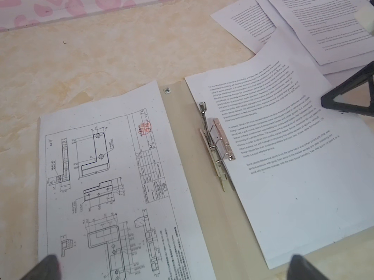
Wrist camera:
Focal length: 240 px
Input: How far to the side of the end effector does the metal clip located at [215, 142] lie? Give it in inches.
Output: 2.7 in right
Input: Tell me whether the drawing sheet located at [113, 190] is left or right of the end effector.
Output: left
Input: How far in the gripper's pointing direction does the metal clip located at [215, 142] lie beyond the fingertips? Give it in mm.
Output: 259 mm
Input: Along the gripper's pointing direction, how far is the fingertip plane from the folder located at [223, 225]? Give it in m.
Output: 0.169 m
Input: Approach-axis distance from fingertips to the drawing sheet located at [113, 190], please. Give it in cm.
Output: 21.2 cm
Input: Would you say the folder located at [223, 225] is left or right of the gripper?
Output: right
